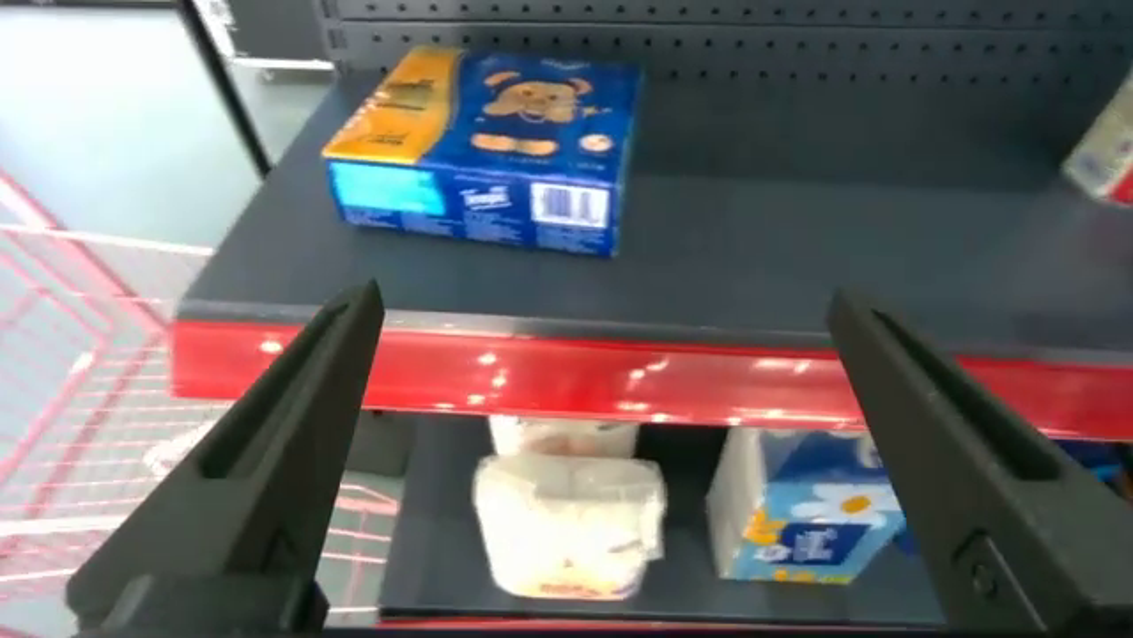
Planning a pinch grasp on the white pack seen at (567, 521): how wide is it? about 16.6 cm
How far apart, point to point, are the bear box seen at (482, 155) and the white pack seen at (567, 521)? about 33.2 cm
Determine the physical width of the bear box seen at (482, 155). about 16.1 cm
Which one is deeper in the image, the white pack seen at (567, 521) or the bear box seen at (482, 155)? the white pack
